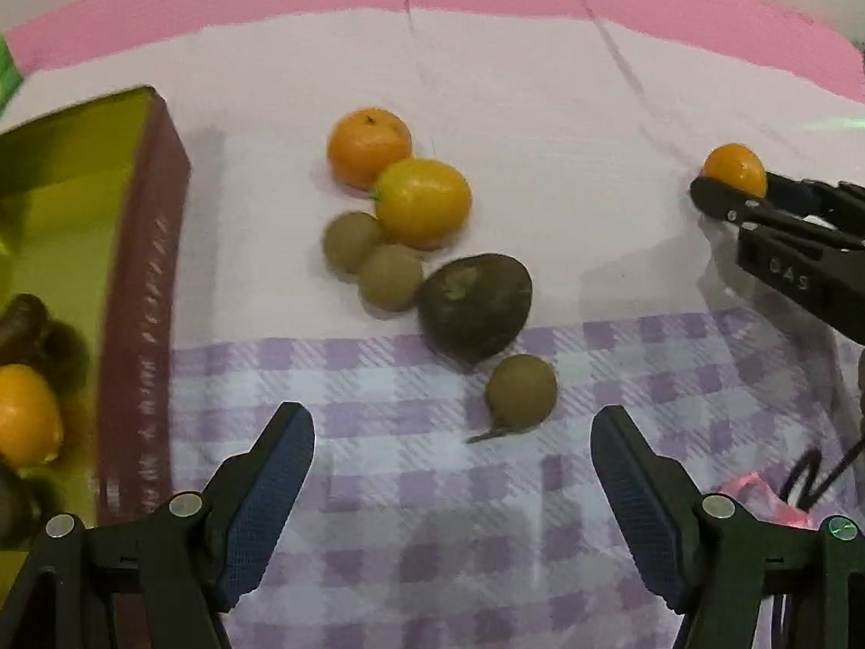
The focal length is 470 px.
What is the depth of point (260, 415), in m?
0.154
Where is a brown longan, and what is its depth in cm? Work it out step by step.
Location: (520, 387)
Edge pixels: (508, 434), (532, 355)
Size in the image = sqrt((532 - 508)^2 + (434 - 355)^2) = 83 px
Physical size ≈ 2.8 cm
Depth = focal length * physical size / size in the image = 470 * 2.8 / 83 = 15.9 cm
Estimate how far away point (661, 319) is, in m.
0.192
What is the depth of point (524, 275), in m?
0.165
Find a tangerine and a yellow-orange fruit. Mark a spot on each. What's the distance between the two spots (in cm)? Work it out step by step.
Tangerine: at (369, 149), depth ≈ 19.1 cm
Yellow-orange fruit: at (422, 203), depth ≈ 17.5 cm
Offset in the image plane ≈ 3.6 cm
Depth offset = 19.1 - 17.5 = 1.6 cm
Total distance = sqrt(offset in the image plane^2 + depth offset^2) = sqrt(3.6^2 + 1.6^2) = 3.9 cm
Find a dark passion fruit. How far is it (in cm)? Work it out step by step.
Location: (477, 308)
Edge pixels: (422, 332), (532, 282)
Size in the image = sqrt((532 - 422)^2 + (332 - 282)^2) = 121 px
Physical size ≈ 4.2 cm
Depth = focal length * physical size / size in the image = 470 * 4.2 / 121 = 16.3 cm
